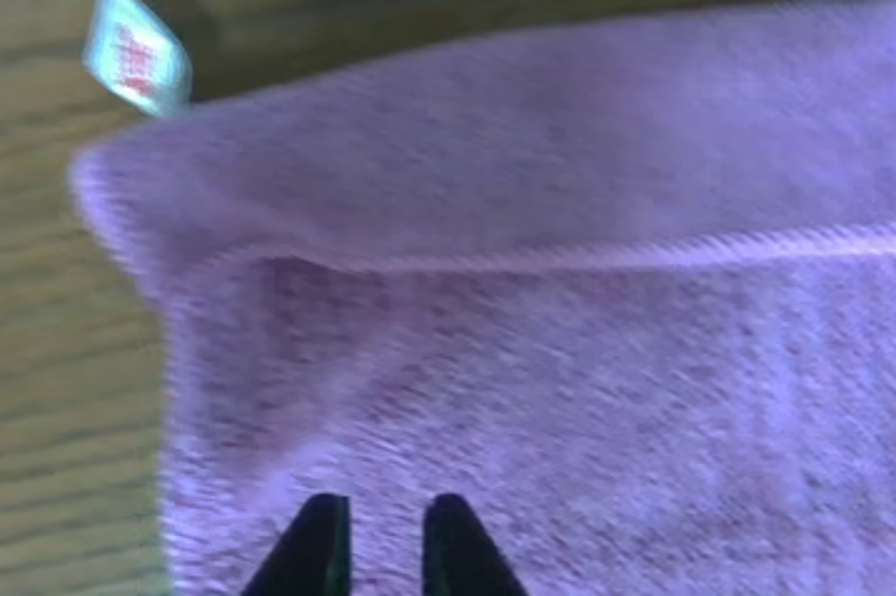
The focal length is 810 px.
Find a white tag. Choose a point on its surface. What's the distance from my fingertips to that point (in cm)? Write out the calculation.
Where the fingertips would meet: pixel (372, 535), depth ≈ 9.5 cm
White tag: pixel (138, 63), depth ≈ 15.8 cm
Ahead = object depth - fingertip depth = 15.8 - 9.5 = 6.3 cm
Right of the fingertips ≈ -4.6 cm
Down from the fingertips ≈ -7.0 cm
Straight-line distance = √(ahead² + right² + down²) = √(6.3² + (-4.6)² + (-7.0)²) = 10.5 cm
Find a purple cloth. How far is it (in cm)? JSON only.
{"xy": [687, 280], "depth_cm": 15.0}
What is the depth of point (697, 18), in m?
0.147
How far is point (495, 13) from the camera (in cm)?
15.5
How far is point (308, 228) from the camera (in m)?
0.140
